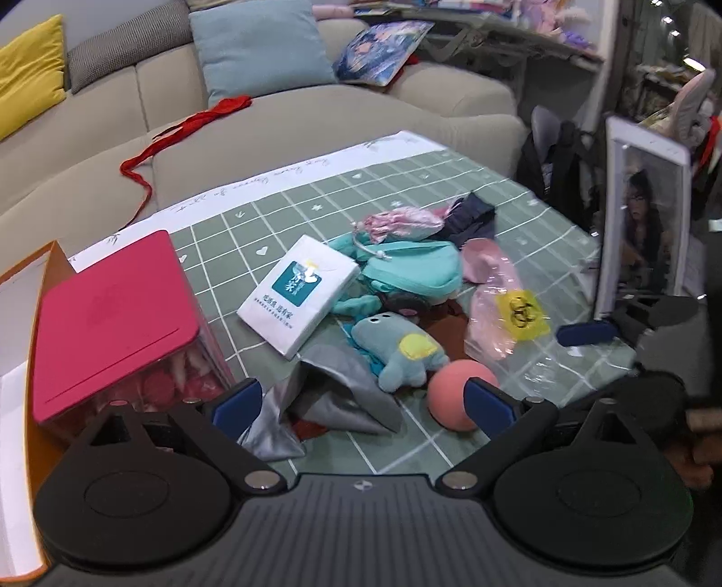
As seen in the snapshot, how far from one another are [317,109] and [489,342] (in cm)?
73.2

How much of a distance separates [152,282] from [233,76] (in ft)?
3.115

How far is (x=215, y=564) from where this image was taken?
0.035 metres

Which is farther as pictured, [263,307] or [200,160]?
[200,160]

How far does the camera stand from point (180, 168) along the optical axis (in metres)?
0.561

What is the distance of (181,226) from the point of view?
1.363 ft

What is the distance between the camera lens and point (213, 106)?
812 millimetres

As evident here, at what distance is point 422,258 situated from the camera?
0.983ft

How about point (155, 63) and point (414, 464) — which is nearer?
point (414, 464)

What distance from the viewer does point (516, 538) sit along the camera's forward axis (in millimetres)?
40

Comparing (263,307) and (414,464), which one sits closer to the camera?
(414,464)

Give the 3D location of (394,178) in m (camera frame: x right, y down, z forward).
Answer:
(0.049, -0.187, 0.490)

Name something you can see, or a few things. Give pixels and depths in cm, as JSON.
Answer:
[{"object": "beige sofa", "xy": [316, 117], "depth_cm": 70.3}]

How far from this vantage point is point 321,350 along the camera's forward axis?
0.624 ft

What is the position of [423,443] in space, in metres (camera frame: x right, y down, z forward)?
(0.044, 0.102, 0.223)

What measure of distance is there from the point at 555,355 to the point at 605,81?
2.007m

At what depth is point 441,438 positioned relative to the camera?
22.6 cm

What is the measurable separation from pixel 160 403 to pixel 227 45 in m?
1.086
